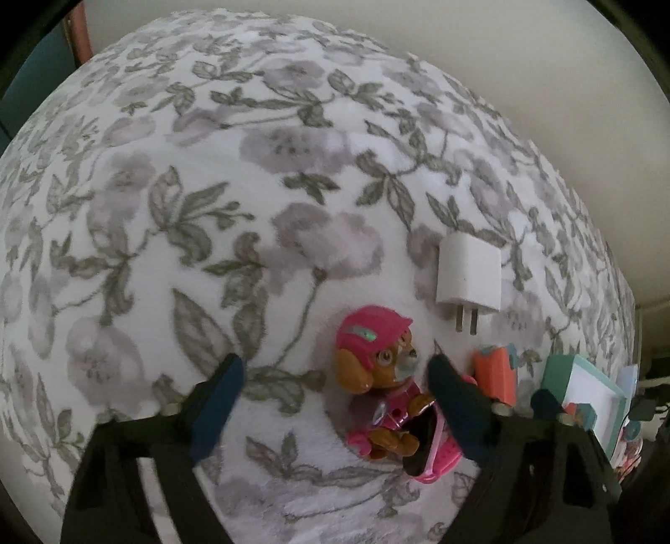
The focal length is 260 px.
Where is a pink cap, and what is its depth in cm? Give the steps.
Pixel: (371, 329)
Edges: (351, 351), (389, 308)
Size in the image = √((389 − 351)² + (351 − 308)²) = 57 px
Actual size ≈ 2.5 cm
Distance from the camera = focal length × actual size ÷ size in the image = 260 × 2.5 ÷ 57 = 11.4 cm
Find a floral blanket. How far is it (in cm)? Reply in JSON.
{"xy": [231, 182], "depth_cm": 14.2}
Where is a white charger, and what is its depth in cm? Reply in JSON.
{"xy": [471, 265], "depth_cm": 13.4}
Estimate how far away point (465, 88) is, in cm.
23.8
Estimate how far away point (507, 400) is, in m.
0.115
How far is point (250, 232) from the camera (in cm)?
13.8
